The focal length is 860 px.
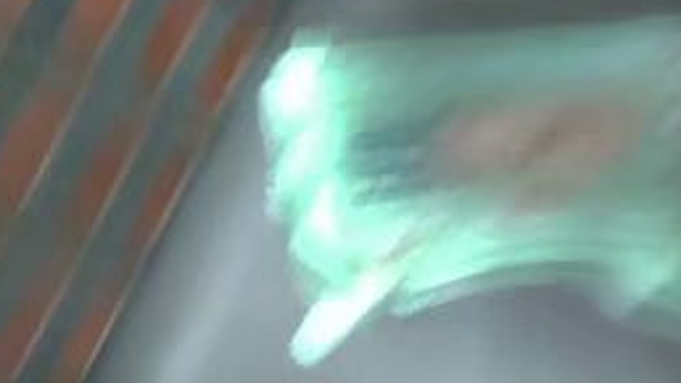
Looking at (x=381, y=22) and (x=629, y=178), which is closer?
(x=629, y=178)

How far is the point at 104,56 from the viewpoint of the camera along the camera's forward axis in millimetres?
173

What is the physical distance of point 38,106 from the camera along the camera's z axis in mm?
165

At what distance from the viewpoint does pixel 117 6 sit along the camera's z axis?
0.554 feet

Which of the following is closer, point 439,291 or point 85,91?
point 85,91

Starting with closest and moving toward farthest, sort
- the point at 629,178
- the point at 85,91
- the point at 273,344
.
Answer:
the point at 85,91
the point at 629,178
the point at 273,344

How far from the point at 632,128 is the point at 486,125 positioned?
34mm

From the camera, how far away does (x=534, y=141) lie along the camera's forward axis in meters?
0.204

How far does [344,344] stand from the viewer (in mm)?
212

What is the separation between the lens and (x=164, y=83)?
191 millimetres

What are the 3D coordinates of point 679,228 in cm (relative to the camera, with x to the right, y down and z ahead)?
(7.7, 0.8, 19.1)

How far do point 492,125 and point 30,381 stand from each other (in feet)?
0.397

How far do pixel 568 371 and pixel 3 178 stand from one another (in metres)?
0.126

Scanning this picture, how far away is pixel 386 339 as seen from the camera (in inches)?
8.24

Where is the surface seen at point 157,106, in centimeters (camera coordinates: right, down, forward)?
(-4.0, -1.9, 19.3)

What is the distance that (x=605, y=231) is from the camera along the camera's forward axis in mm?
196

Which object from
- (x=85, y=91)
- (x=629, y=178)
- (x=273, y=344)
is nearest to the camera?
(x=85, y=91)

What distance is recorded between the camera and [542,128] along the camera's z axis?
0.668 ft

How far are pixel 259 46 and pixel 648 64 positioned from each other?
94 mm

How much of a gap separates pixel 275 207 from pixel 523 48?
0.074 meters

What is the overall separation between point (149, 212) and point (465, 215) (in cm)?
7.5

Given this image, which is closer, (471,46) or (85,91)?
(85,91)

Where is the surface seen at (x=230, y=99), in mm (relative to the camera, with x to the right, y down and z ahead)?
(-27, -23, 214)
